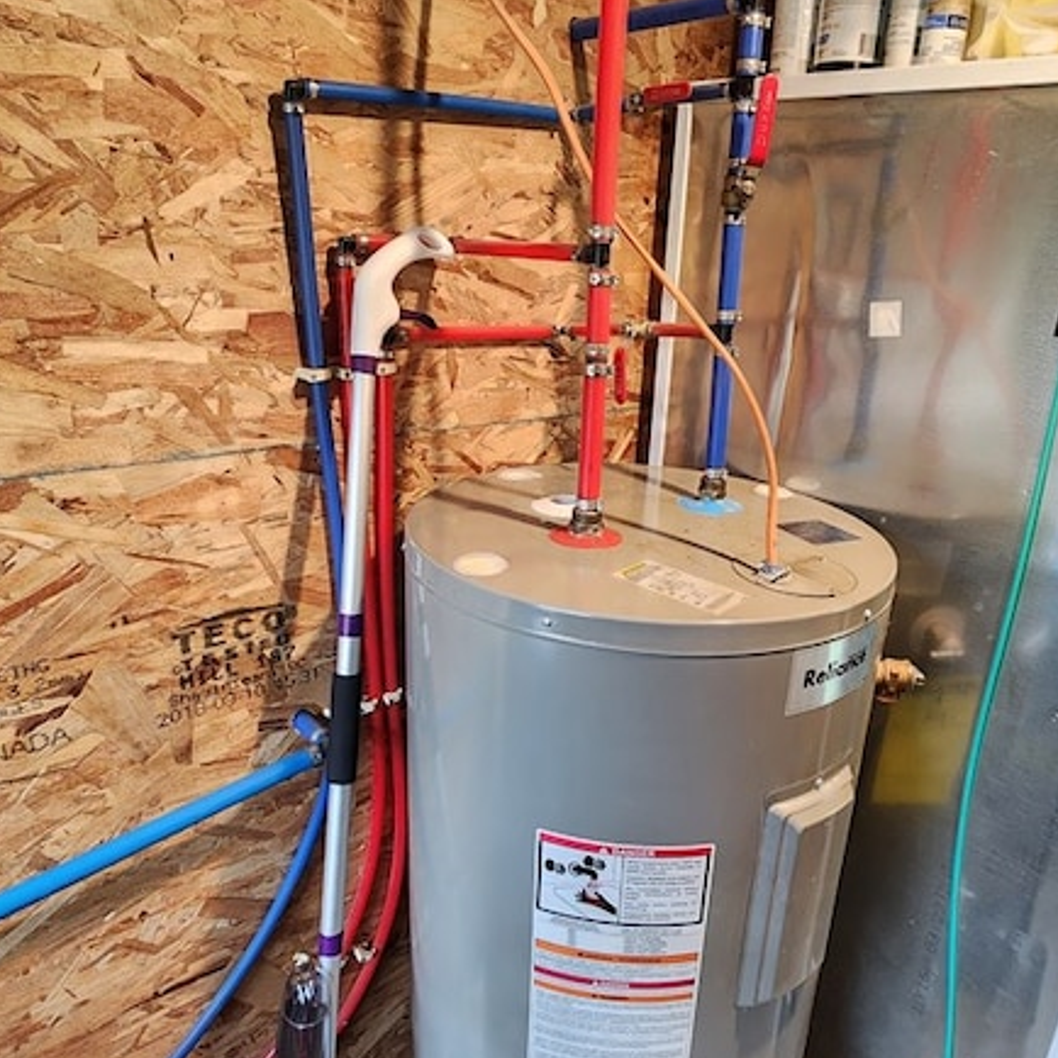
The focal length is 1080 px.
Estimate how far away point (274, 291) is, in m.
1.177
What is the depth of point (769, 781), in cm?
102.0
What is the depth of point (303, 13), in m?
1.135
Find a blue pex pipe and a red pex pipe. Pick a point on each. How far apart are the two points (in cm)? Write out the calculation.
Blue pex pipe: pixel (425, 103), depth ≈ 120.7 cm
Red pex pipe: pixel (613, 25), depth ≈ 103.8 cm
Gap across the image ≈ 21.3 cm
Depth gap = 120.7 - 103.8 = 16.9 cm
Straight-line distance = sqrt(gap across the image^2 + depth gap^2) = sqrt(21.3^2 + 16.9^2) = 27.2 cm
